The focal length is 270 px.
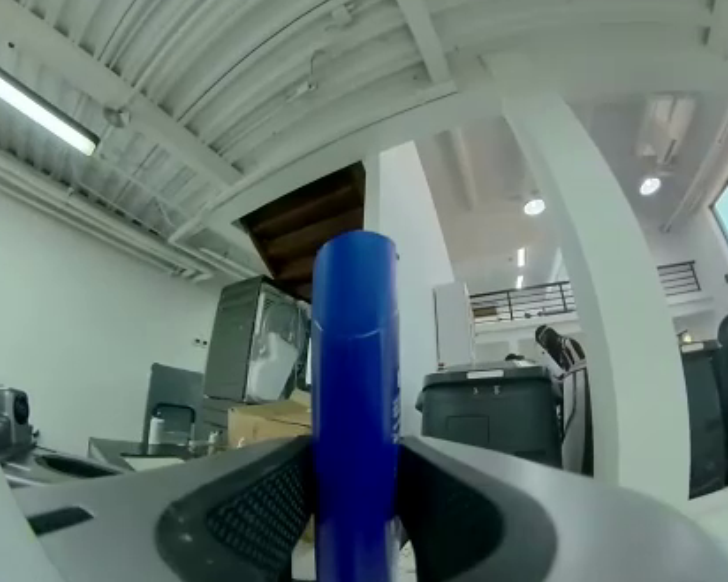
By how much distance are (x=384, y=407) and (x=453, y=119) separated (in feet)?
5.57

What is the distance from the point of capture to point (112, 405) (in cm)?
199.3

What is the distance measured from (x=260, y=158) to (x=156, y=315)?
2263mm

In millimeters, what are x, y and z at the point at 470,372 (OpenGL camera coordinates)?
(394, -294, -917)

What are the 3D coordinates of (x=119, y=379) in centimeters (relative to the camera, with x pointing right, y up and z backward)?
(-261.7, -90.8, -214.2)

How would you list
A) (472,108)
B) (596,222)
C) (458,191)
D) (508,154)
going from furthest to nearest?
(458,191) > (508,154) > (472,108) > (596,222)

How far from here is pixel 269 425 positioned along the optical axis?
3.015ft

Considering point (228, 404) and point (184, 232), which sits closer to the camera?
point (228, 404)

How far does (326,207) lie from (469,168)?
3688mm

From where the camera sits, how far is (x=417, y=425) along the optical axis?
4.557 feet

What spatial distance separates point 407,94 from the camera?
53.73 inches

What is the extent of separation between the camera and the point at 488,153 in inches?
166.50

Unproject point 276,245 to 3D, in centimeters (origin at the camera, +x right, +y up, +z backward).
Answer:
(-85.5, 45.9, -253.7)

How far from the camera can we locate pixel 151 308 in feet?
8.71

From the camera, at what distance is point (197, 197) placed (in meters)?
2.31

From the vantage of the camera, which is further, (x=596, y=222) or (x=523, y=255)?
(x=523, y=255)

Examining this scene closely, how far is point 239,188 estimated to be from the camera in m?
1.93

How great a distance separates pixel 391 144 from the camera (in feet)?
5.09

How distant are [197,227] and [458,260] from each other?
5584 millimetres

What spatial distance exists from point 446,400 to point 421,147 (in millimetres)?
4425

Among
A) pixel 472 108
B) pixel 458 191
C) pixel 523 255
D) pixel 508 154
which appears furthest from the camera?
pixel 523 255

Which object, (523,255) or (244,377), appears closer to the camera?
(244,377)

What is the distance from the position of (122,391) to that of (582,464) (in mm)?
3780
